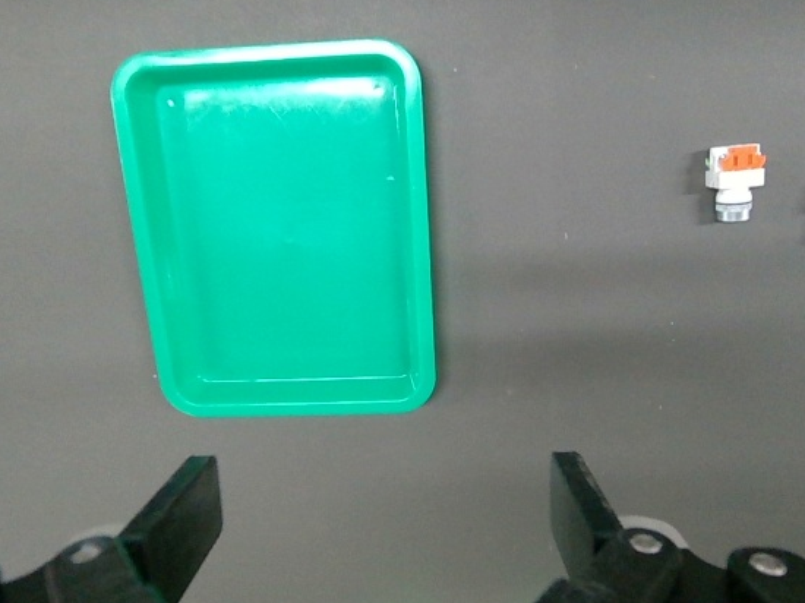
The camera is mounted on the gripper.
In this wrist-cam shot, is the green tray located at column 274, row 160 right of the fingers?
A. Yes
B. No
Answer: B
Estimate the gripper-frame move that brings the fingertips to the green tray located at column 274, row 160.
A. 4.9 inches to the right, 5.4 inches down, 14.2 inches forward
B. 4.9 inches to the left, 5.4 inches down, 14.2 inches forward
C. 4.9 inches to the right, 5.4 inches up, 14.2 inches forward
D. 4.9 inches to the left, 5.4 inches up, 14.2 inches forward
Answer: D
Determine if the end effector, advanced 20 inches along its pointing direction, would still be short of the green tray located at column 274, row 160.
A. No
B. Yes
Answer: A
